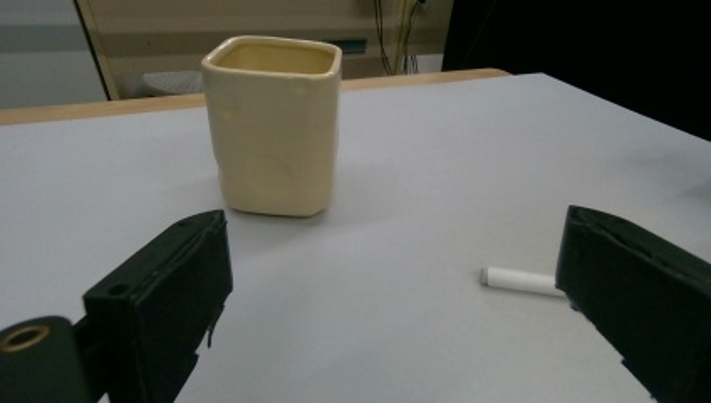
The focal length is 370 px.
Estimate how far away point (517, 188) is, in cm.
34.0
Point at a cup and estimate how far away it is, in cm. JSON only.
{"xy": [270, 76], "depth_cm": 20.5}
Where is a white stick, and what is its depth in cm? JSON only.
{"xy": [500, 277], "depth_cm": 23.8}
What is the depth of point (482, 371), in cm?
19.2
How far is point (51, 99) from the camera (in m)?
1.159
